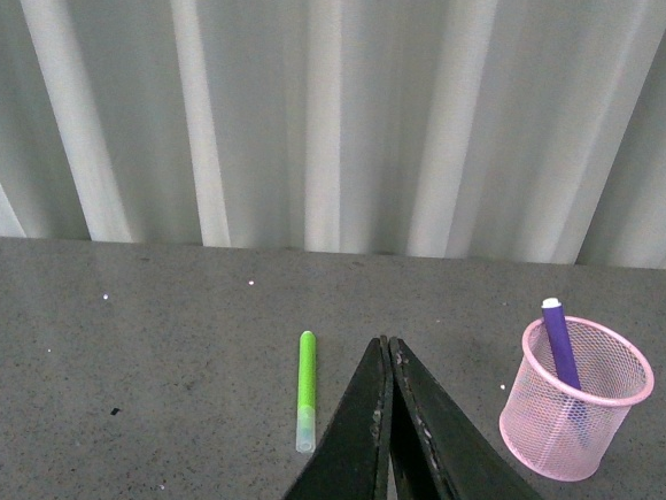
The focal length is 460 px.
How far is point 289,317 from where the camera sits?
51.9 cm

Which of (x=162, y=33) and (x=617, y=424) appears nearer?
(x=617, y=424)

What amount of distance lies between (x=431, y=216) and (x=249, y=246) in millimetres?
258

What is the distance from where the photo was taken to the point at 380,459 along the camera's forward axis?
0.06 metres

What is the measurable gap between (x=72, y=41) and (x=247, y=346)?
15.06 inches

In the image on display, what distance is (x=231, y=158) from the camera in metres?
0.58

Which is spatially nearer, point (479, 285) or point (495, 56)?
point (495, 56)

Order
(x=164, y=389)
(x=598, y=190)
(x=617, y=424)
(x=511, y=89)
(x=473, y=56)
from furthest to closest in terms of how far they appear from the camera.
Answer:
(x=598, y=190)
(x=511, y=89)
(x=473, y=56)
(x=164, y=389)
(x=617, y=424)

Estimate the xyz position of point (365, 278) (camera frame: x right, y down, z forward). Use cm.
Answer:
(4.2, 3.7, 59.5)

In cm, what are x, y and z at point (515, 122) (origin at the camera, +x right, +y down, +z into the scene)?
(23.1, -16.1, 57.9)

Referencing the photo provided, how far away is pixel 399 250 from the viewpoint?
26.64 inches

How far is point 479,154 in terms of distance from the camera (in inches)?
22.56

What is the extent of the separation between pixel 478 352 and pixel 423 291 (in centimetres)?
11.8

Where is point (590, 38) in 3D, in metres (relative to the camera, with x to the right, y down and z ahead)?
(0.287, -0.235, 0.506)

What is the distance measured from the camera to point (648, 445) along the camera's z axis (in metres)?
0.39

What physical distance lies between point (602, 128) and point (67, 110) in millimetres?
633

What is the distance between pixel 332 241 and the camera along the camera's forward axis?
25.03 inches

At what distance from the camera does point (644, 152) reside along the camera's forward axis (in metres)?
0.59

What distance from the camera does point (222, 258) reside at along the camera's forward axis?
0.62 m

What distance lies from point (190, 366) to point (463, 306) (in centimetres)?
31.9

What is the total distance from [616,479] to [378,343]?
0.38 metres

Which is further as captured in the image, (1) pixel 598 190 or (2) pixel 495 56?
(1) pixel 598 190

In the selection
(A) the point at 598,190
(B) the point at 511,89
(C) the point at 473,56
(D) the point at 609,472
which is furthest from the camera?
(A) the point at 598,190
